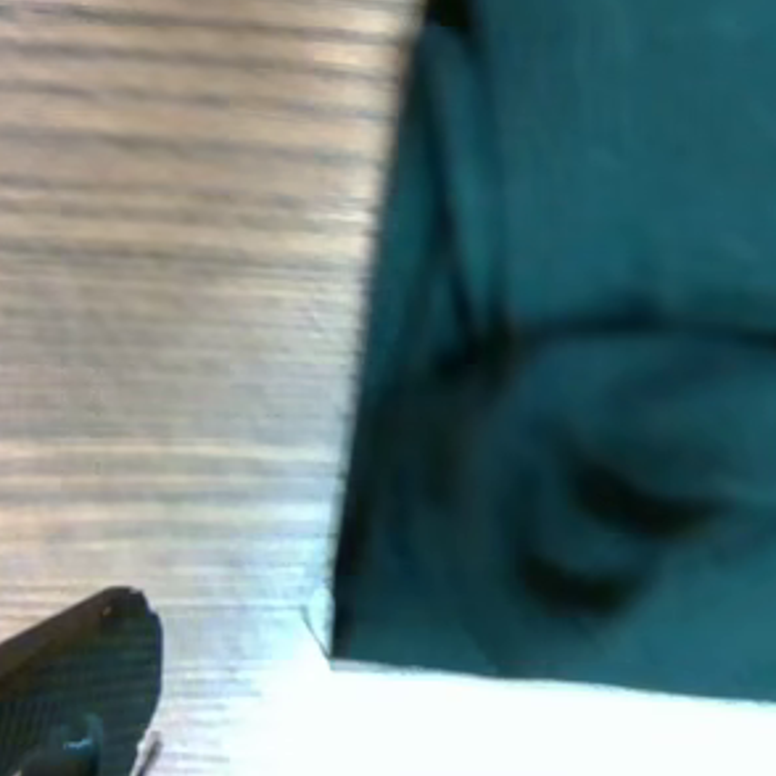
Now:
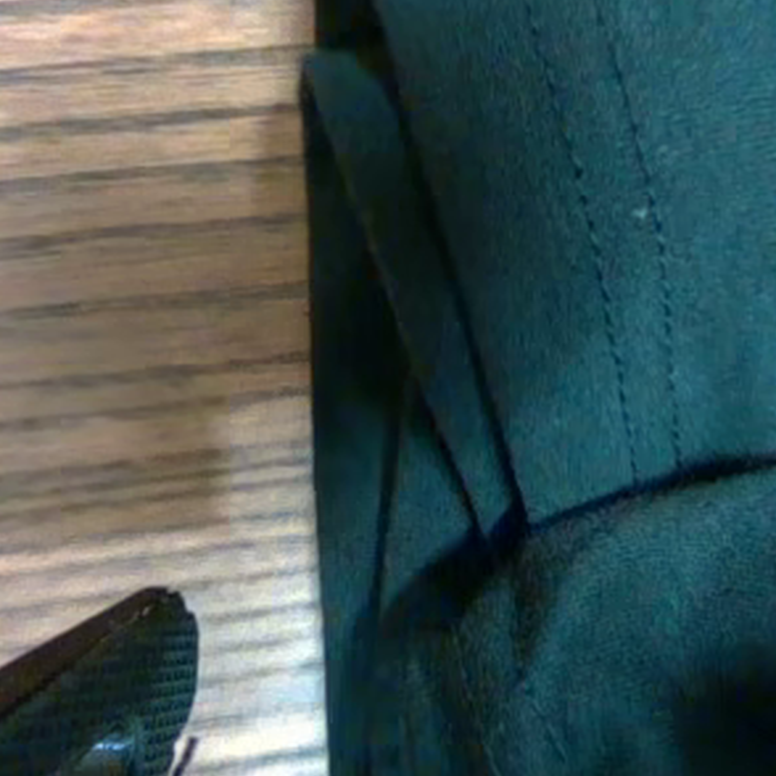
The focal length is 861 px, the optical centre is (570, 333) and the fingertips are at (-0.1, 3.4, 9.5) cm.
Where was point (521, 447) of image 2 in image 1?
[507, 289]
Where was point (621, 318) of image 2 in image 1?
[580, 217]
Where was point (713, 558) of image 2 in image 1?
[615, 382]
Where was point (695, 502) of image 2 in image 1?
[611, 347]
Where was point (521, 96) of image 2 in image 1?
[552, 81]
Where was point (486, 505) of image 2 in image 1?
[480, 321]
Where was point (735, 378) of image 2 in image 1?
[647, 268]
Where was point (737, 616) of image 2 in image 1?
[623, 421]
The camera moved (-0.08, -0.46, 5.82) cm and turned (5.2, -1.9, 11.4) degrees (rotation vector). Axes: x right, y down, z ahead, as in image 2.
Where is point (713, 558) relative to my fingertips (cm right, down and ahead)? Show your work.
In image 1: (615, 382)
Lens distortion: small
Without the rotation = (615, 382) rotated by (-5.2, 1.9, -11.4) degrees = (661, 448)
Disparity in y = 448 - 558 = -110 px
Pixels from centre = 448 - 333 = 115 px
Depth = (focal length × move down - pixels from centre × move ahead) / disparity = (861 × (-0.46) - 115 × 5.82) / (-110) = (-396.06 - 669.3) / (-110) = -1065.36 / (-110) = 9.7 cm
Right of the camera = (x - centre x) × depth / focal length = (713 - 570) × 9.7 / 861 = 1.6 cm
Down from the camera = (y - centre y) × depth / focal length = (558 - 333) × 9.7 / 861 = 2.5 cm
Offset = (right, down, depth) - fingertips = (1.6, 2.5, 9.7) - (-0.1, 3.4, 9.5) = (1.7, -0.9, 0.2) cm
Between the fingers? yes
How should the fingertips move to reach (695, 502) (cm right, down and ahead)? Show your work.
In image 1: (611, 347)
Lens distortion: small
Without the rotation = (611, 347) rotated by (-5.2, 1.9, -11.4) degrees = (650, 414)
Disparity in y = 414 - 502 = -88 px
Pixels from centre = 414 - 333 = 81 px
Depth = (focal length × move down - pixels from centre × move ahead) / disparity = (861 × (-0.46) - 81 × 5.82) / (-88) = (-396.06 - 471.42) / (-88) = -867.48 / (-88) = 9.9 cm
Right of the camera = (x - centre x) × depth / focal length = (695 - 570) × 9.9 / 861 = 1.4 cm
Down from the camera = (y - centre y) × depth / focal length = (502 - 333) × 9.9 / 861 = 1.9 cm
Offset = (right, down, depth) - fingertips = (1.4, 1.9, 9.9) - (-0.1, 3.4, 9.5) = (1.5, -1.5, 0.4) cm
Between the fingers? maybe
